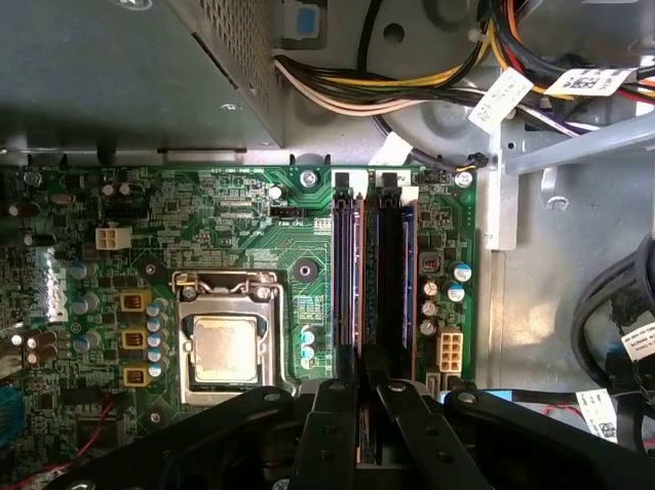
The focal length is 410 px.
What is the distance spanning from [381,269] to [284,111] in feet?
0.295

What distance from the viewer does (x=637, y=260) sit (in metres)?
0.187

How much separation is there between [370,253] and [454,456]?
0.109 m

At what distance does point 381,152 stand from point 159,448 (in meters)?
0.152

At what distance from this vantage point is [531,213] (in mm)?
206

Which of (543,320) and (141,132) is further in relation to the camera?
(543,320)

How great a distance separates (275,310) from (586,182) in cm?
16.9

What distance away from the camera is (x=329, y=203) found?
0.629ft

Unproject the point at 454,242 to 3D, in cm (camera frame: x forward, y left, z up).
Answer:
(19.2, -6.0, 0.1)

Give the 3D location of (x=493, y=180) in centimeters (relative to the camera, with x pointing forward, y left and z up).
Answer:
(19.6, -8.0, 3.1)

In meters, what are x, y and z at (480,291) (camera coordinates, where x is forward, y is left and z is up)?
(0.204, -0.077, -0.024)

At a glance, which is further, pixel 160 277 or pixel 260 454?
pixel 160 277

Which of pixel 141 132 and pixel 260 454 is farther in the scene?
pixel 141 132

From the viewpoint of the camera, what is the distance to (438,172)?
187mm

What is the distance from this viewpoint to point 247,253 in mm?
194

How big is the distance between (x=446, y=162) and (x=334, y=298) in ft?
0.282

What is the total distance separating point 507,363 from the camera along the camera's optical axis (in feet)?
0.696

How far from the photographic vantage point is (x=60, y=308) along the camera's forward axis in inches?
7.80

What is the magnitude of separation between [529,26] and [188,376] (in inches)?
8.14

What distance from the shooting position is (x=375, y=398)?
120 millimetres

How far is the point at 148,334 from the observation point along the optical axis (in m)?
0.193

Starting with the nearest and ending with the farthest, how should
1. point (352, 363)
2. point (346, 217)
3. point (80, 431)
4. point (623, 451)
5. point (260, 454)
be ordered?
point (623, 451)
point (260, 454)
point (352, 363)
point (346, 217)
point (80, 431)

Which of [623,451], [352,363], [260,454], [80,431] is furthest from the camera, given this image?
[80,431]
